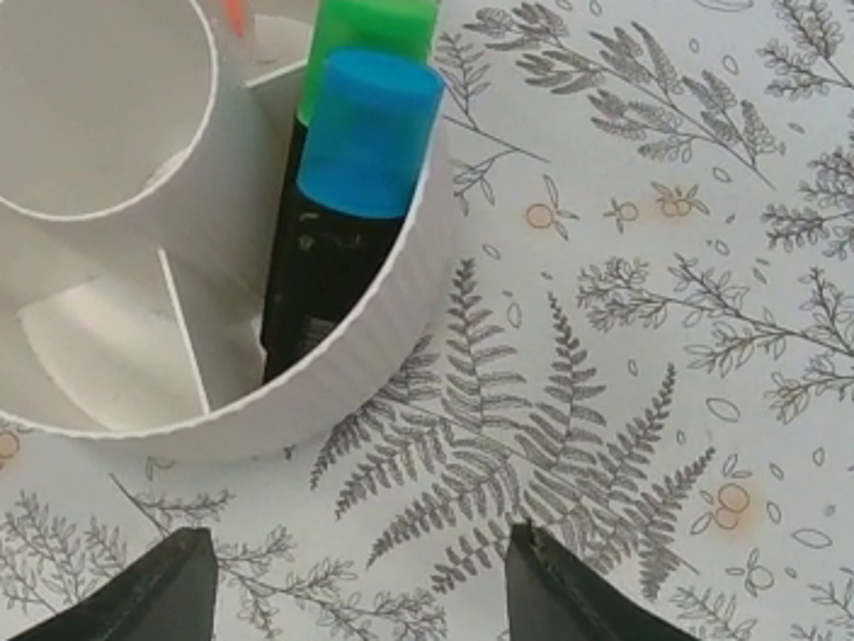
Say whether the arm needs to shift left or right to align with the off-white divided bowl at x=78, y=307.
Left
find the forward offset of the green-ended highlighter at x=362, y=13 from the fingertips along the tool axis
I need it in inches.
4.6 inches
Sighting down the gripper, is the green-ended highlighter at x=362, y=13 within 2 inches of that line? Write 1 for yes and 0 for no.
1
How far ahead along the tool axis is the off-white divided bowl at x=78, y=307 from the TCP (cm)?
14.3 centimeters
